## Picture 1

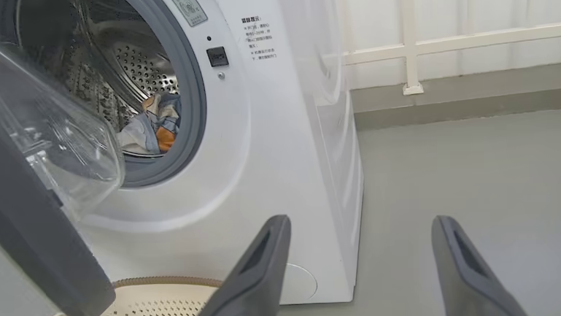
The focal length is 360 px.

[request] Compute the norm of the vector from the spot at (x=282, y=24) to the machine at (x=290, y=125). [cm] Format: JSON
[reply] {"estimate_cm": 11.3}
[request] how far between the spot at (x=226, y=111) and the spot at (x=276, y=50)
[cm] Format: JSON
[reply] {"estimate_cm": 11.1}
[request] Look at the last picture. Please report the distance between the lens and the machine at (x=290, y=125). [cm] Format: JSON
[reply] {"estimate_cm": 43.7}
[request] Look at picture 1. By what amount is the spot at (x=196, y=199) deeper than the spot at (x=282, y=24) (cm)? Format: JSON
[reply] {"estimate_cm": 17.5}
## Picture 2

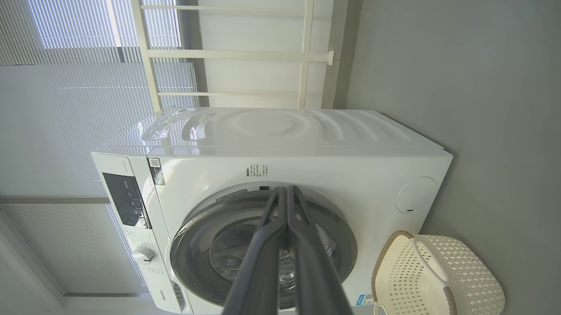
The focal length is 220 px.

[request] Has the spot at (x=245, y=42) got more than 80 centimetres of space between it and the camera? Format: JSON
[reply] {"estimate": true}
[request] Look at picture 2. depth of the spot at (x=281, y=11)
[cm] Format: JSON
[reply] {"estimate_cm": 99.4}
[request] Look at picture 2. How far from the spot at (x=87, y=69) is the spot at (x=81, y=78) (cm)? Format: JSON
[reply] {"estimate_cm": 6.1}
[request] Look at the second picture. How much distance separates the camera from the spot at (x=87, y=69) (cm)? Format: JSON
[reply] {"estimate_cm": 102.6}
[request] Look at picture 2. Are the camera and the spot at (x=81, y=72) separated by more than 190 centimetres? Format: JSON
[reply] {"estimate": false}
